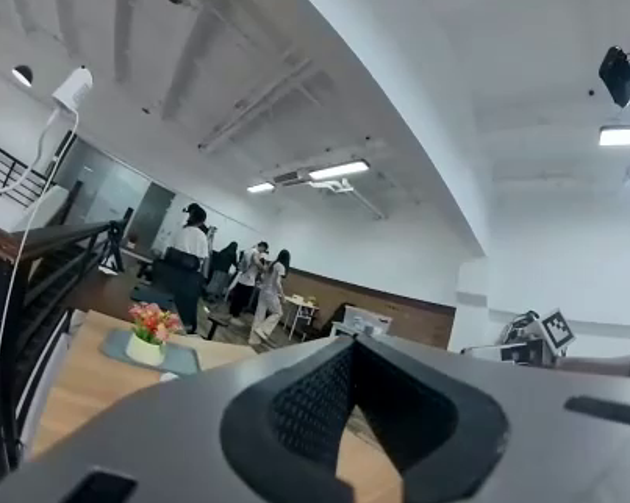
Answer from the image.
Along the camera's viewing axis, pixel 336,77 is 95 cm out.
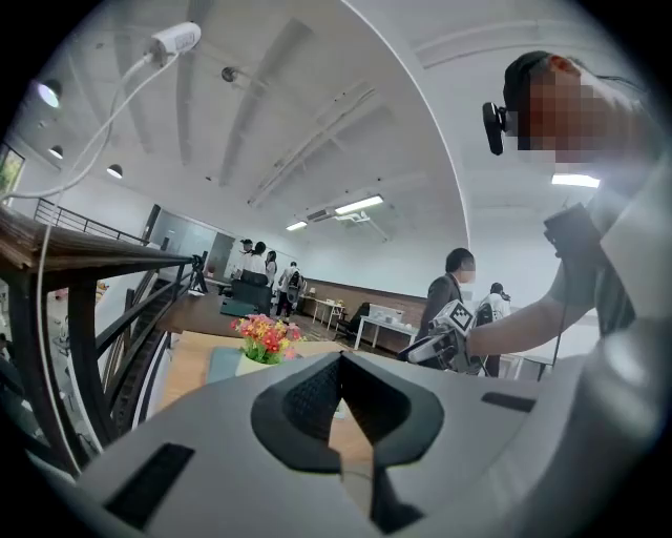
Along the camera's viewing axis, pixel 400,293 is 347 cm out.
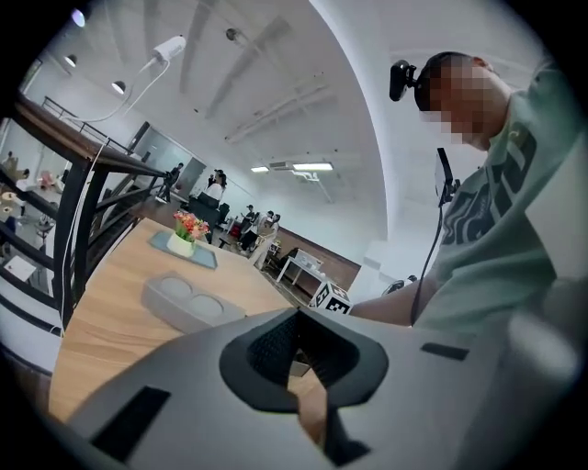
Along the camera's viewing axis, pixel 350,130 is 214 cm out.
